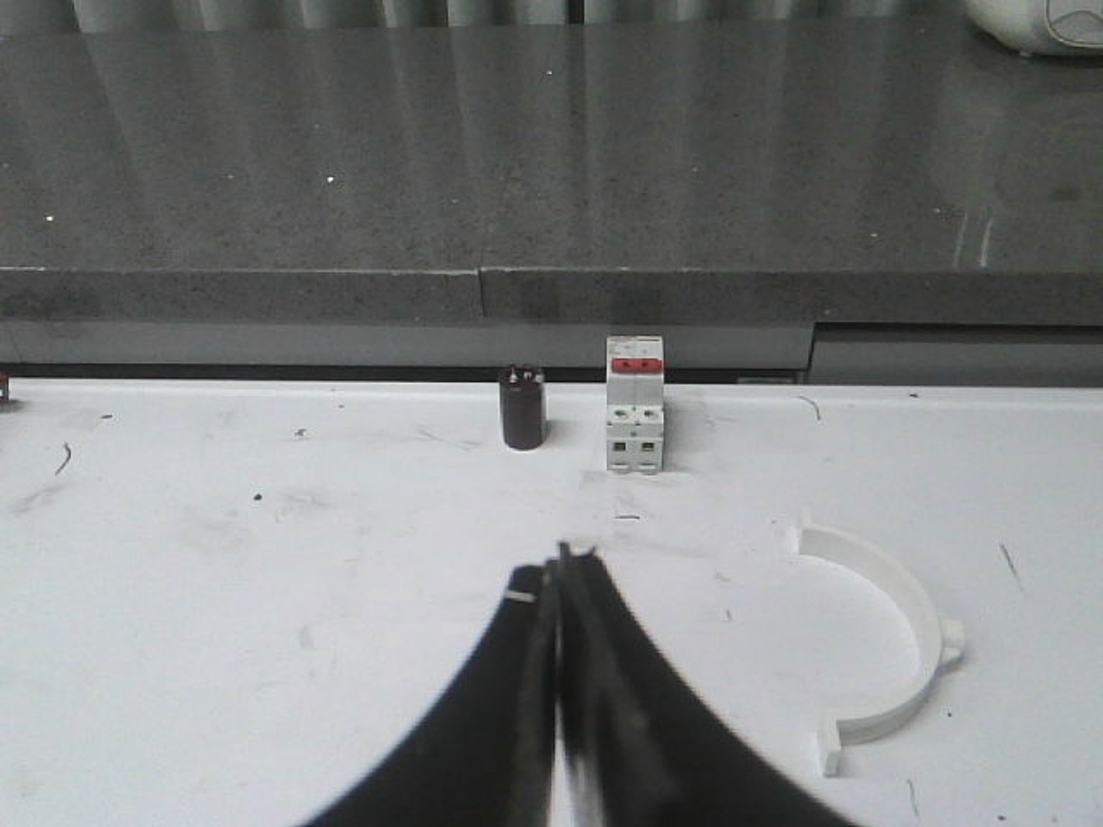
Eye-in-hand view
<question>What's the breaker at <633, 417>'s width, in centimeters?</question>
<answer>3.5 centimeters</answer>
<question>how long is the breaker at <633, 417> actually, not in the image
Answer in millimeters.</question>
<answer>86 millimeters</answer>
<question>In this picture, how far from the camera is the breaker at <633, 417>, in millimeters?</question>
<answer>525 millimeters</answer>
